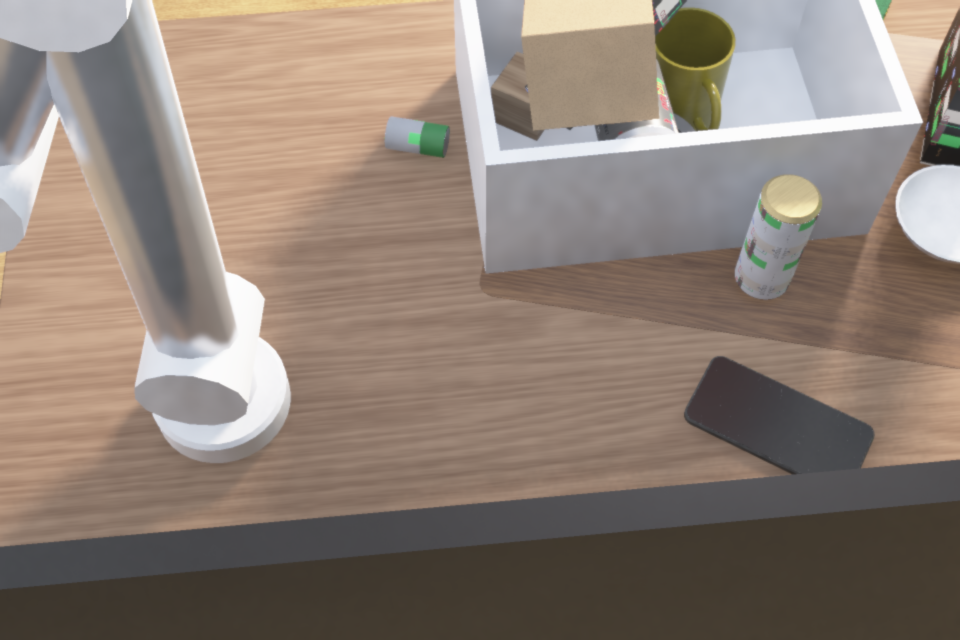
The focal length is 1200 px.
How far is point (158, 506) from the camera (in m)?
1.041
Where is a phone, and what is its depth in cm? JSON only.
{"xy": [776, 421], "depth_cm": 107.1}
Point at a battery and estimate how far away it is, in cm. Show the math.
Pixel: (417, 137)
Edges: (385, 131), (448, 142)
Size in the image = sqrt((448 - 385)^2 + (142 - 131)^2) = 64 px
Physical size ≈ 6.5 cm
Distance = focal length * physical size / size in the image = 1200 * 6.5 / 64 = 121.9 cm
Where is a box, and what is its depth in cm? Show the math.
Pixel: (589, 62)
Edges: (525, 65), (655, 58)
Size in the image = sqrt((655 - 525)^2 + (65 - 58)^2) = 130 px
Physical size ≈ 10.9 cm
Distance = focal length * physical size / size in the image = 1200 * 10.9 / 130 = 100.6 cm
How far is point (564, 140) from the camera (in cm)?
123.9
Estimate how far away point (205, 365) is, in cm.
94.5
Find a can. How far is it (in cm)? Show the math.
Pixel: (777, 236)
Edges: (749, 226), (804, 247)
Size in the image = sqrt((804 - 749)^2 + (247 - 226)^2) = 59 px
Physical size ≈ 5.2 cm
Distance = focal length * physical size / size in the image = 1200 * 5.2 / 59 = 105.8 cm
